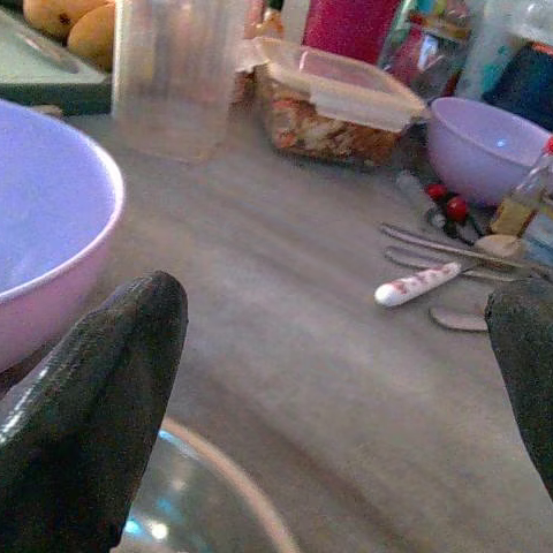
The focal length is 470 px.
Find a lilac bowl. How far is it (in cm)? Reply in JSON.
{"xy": [485, 149], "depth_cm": 36.6}
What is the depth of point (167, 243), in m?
0.249
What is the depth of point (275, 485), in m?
0.155
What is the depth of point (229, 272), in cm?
24.3
